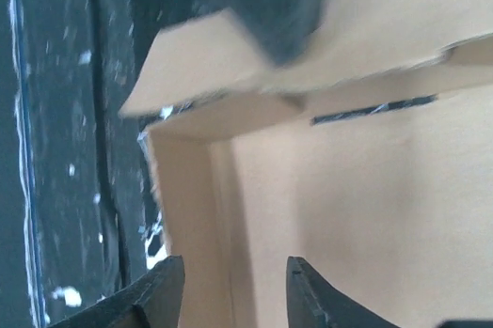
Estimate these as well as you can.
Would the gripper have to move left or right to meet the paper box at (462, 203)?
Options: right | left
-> right
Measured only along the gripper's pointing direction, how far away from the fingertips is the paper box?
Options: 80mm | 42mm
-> 42mm
